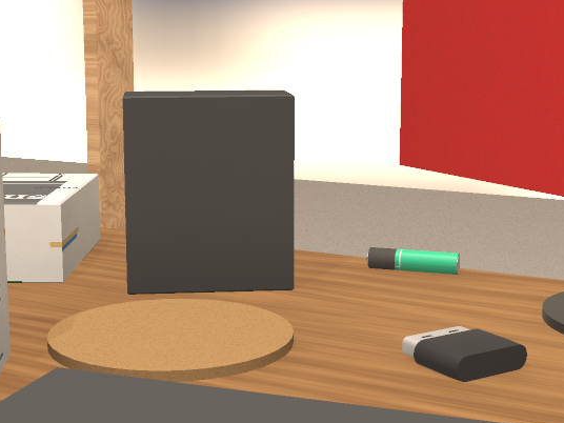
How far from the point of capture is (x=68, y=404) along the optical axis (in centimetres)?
27.0

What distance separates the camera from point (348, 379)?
360 mm

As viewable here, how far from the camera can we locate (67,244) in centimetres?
49.8

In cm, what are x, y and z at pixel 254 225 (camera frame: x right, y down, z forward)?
(-1.3, 0.6, 47.1)

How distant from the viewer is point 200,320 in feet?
1.363

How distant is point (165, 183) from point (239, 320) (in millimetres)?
80

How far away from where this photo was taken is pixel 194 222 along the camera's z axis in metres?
0.467

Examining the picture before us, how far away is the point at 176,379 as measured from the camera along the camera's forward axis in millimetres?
356

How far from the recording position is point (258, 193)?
0.468 m

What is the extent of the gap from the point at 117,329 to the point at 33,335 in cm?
3.5

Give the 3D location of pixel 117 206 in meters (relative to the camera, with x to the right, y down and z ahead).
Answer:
(-0.384, -0.011, 2.416)

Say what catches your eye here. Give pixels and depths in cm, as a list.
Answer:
- coaster (170, 339): 39.1 cm
- plug (465, 353): 35.9 cm
- battery (414, 260): 51.0 cm
- box (208, 190): 46.5 cm

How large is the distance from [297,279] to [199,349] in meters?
0.128

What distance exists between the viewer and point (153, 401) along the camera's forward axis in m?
0.272
